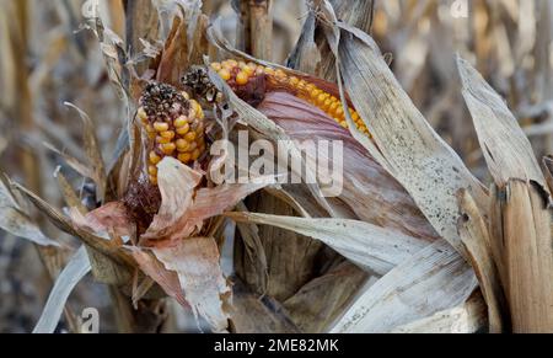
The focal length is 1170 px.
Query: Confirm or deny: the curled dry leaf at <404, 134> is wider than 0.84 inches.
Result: yep
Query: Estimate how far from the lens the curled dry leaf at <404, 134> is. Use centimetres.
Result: 81 centimetres
